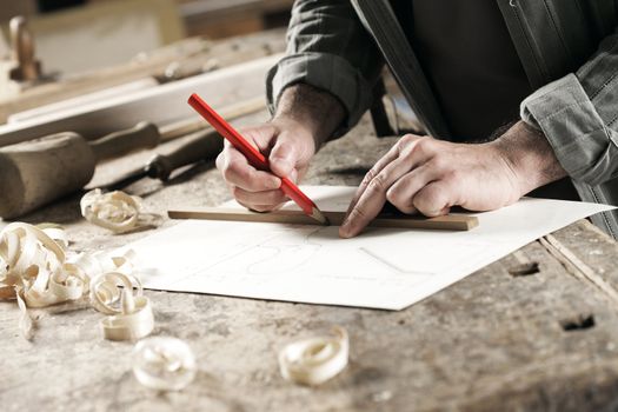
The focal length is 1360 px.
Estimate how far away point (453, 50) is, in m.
1.46
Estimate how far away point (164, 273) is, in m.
1.16
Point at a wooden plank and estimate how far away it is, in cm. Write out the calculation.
Pixel: (332, 219)
Edges: (167, 212), (476, 224)
Apparent size = sqrt((476 - 167)^2 + (224 - 212)^2) = 309 px
Real size ≈ 26.8 cm
Distance from the camera = focal length * real size / apparent size = 1360 * 26.8 / 309 = 118.0 cm
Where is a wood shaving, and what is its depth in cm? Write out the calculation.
Pixel: (115, 211)
Edges: (80, 203), (155, 220)
Apparent size = sqrt((155 - 80)^2 + (220 - 203)^2) = 77 px
Real size ≈ 7.6 cm
Distance from the camera = focal length * real size / apparent size = 1360 * 7.6 / 77 = 134.2 cm
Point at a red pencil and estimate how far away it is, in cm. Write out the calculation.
Pixel: (254, 157)
Edges: (191, 97), (327, 224)
Apparent size = sqrt((327 - 191)^2 + (224 - 97)^2) = 186 px
Real size ≈ 16.9 cm
Distance from the camera = focal length * real size / apparent size = 1360 * 16.9 / 186 = 123.6 cm
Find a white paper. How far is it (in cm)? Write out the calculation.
Pixel: (336, 257)
Edges: (141, 267), (611, 207)
Apparent size = sqrt((611 - 141)^2 + (267 - 207)^2) = 474 px
Real size ≈ 39.4 cm
Distance from the camera = focal length * real size / apparent size = 1360 * 39.4 / 474 = 113.0 cm
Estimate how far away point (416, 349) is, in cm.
96.1
